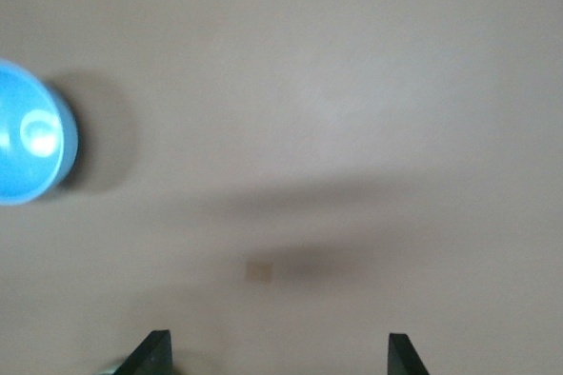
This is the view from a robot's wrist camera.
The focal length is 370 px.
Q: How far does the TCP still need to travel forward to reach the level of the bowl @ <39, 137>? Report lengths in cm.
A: 25.3
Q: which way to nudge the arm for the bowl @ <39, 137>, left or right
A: left
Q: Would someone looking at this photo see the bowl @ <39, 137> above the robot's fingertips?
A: yes
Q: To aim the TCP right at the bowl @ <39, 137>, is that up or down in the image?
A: up
